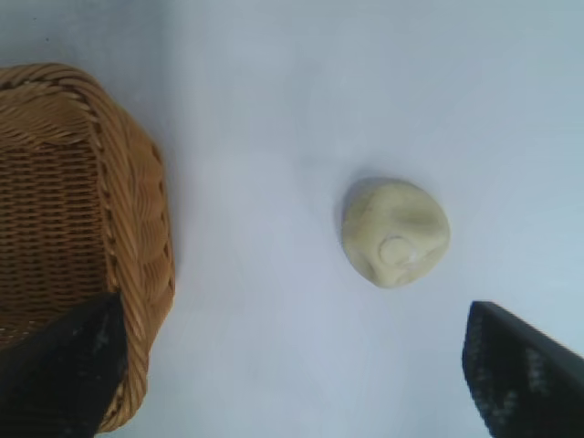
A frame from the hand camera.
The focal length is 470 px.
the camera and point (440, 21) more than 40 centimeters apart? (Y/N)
N
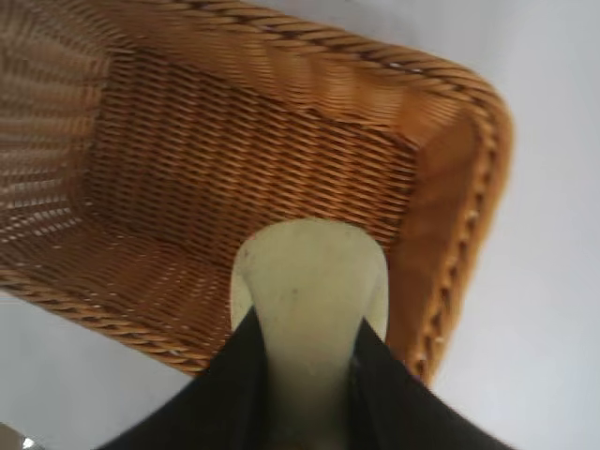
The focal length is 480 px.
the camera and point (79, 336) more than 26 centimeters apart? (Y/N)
Y
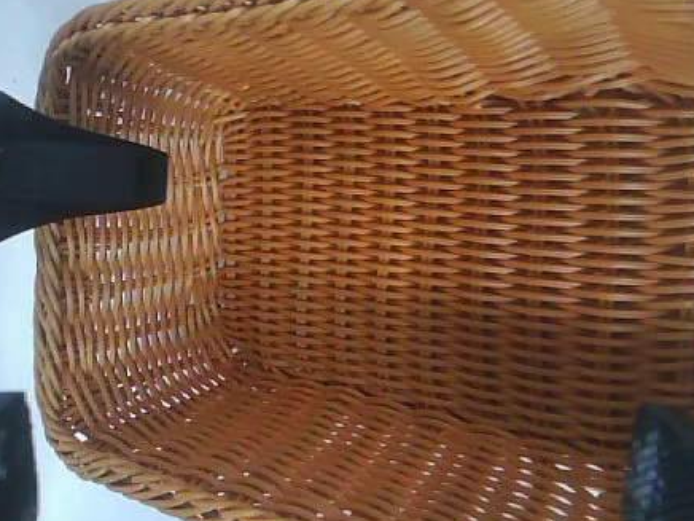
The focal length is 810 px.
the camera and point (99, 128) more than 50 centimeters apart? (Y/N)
N
